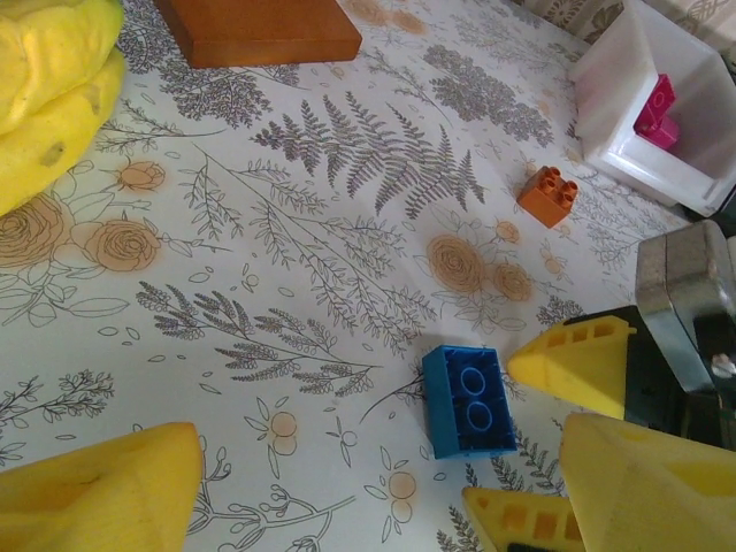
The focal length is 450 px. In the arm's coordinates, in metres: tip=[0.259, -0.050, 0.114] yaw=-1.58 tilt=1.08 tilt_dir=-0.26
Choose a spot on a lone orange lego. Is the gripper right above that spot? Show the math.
Lone orange lego: pixel (547, 196)
Where the gripper would land: (274, 497)
Gap right in the image ≈ 0.163 m
Gap up in the image ≈ 0.190 m
Image right, in the arm's axes = (cos(yaw), sin(yaw)) = (cos(-1.58), sin(-1.58)) = (-0.009, -1.000)
Image up, in the arm's axes = (-sin(yaw), cos(yaw)) = (1.000, -0.009)
Move = gap right · image right + gap up · image up = 0.163 · (-0.009, -1.000) + 0.190 · (1.000, -0.009) = (0.189, -0.165) m
New position = tip + move = (0.259, -0.050) + (0.189, -0.165) = (0.448, -0.215) m
Distance to move = √(0.189² + (-0.165)²) = 0.251 m
Lined up (within 0.02 m)? 0.251 ≥ 0.02, so no
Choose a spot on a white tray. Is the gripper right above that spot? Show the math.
White tray: pixel (621, 104)
Where the gripper would land: (274, 497)
Gap right in the image ≈ 0.232 m
Gap up in the image ≈ 0.282 m
Image right, in the arm's axes = (cos(yaw), sin(yaw)) = (cos(-1.58), sin(-1.58)) = (-0.009, -1.000)
Image up, in the arm's axes = (-sin(yaw), cos(yaw)) = (1.000, -0.009)
Move = gap right · image right + gap up · image up = 0.232 · (-0.009, -1.000) + 0.282 · (1.000, -0.009) = (0.280, -0.235) m
New position = tip + move = (0.259, -0.050) + (0.280, -0.235) = (0.539, -0.285) m
Distance to move = √(0.280² + (-0.235)²) = 0.366 m
Lined up (within 0.02 m)? 0.366 ≥ 0.02, so no
